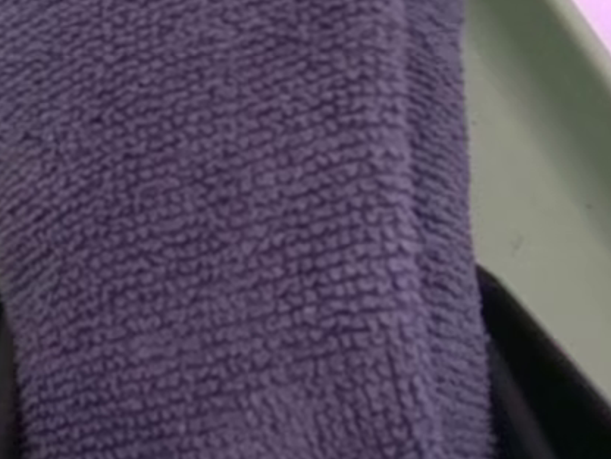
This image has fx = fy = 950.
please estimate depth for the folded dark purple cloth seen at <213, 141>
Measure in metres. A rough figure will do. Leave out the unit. 0.10
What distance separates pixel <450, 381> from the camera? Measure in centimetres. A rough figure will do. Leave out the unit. 10
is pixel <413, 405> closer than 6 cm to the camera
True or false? False
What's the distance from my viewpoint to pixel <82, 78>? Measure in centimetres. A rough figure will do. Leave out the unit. 11
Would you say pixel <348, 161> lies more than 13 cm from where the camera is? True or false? False
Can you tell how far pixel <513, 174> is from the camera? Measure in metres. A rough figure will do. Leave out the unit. 0.14
